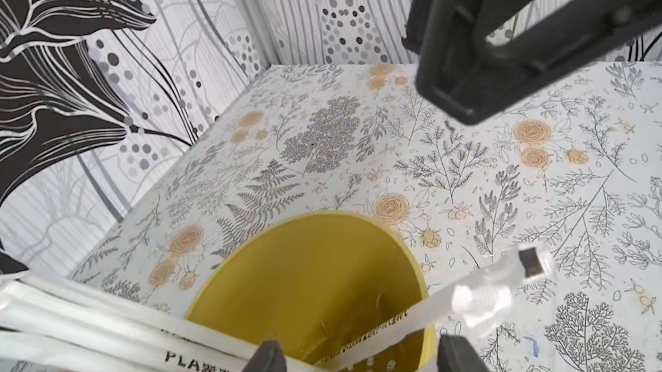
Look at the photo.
To grasp the yellow cup located at (326, 274), the jaws have to slide left.
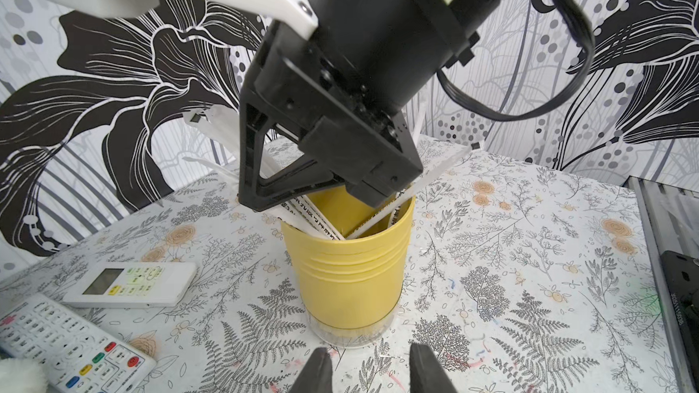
To grasp the yellow cup located at (348, 274), the jaws have to slide left.
